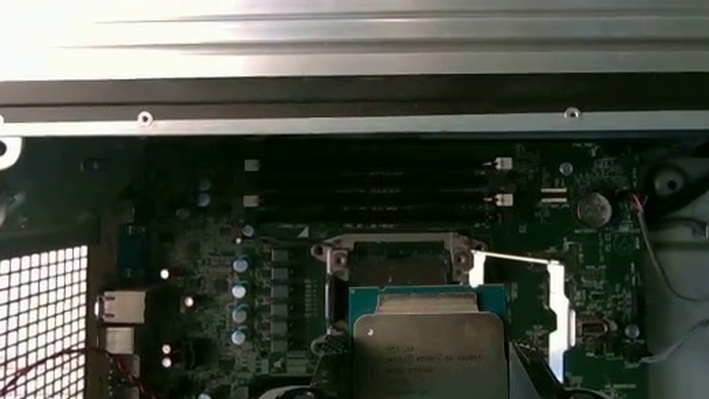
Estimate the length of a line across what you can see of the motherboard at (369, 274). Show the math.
Real span ≈ 30.4 cm
Edge pixels: (117, 269), (642, 280)
Span in pixels = √((642 - 117)² + (280 - 269)²) = 525 px
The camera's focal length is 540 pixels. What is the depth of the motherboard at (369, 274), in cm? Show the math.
Depth = focal length · real span / span in pixels = 540 · 30.4 / 525 = 31.3 cm
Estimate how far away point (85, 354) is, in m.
0.279
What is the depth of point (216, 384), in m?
0.311
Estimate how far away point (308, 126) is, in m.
0.173
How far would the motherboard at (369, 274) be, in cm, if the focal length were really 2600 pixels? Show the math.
Depth = focal length · real span / span in pixels = 2600 · 30.4 / 525 = 150.6 cm
